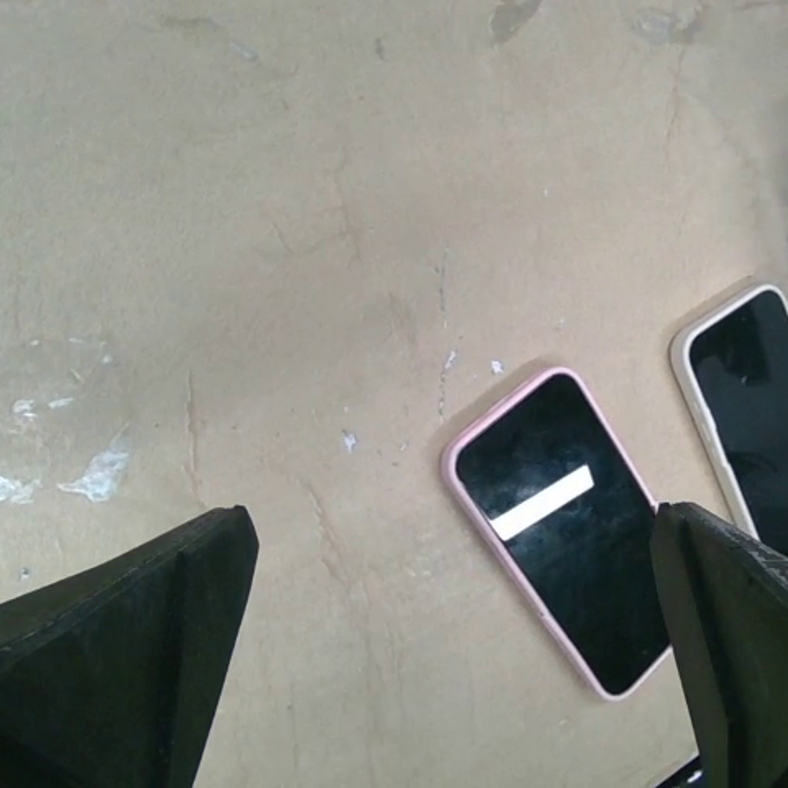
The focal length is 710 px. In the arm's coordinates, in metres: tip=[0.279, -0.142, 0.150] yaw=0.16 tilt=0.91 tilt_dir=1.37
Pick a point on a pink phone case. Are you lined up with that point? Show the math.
Pink phone case: pixel (519, 394)
Going straight down, the gripper lands at: (325, 464)
Offset right in the image ~ 0.080 m
Offset up in the image ~ 0.028 m
Image right, in the arm's axes = (cos(yaw), sin(yaw)) = (cos(0.16), sin(0.16)) = (0.987, 0.159)
Image up, in the arm's axes = (-sin(yaw), cos(yaw)) = (-0.159, 0.987)
Move = offset right * image right + offset up * image up = 0.080 * (0.987, 0.159) + 0.028 * (-0.159, 0.987) = (0.075, 0.040) m
Target = tip + move = (0.279, -0.142) + (0.075, 0.040) = (0.354, -0.102) m
Length of the move = sqrt(0.075**2 + 0.040**2) = 0.085 m
Lined up (within 0.02 m)? 0.085 >= 0.02, so no
